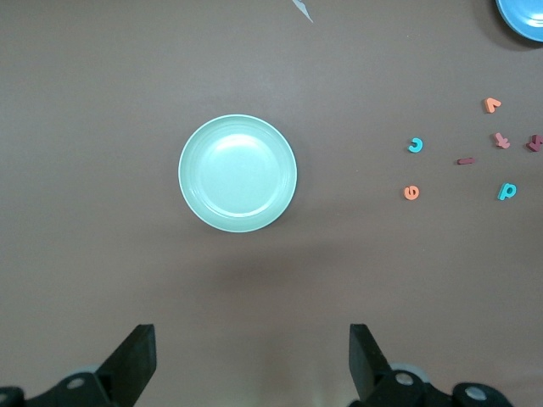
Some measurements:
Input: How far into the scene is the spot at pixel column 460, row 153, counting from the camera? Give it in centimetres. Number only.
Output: 57.9
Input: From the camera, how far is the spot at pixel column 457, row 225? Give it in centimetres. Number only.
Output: 60.3
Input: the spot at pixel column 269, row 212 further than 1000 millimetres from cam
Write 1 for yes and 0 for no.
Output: 0
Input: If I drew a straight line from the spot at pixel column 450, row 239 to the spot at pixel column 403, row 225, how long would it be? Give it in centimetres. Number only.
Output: 9.5
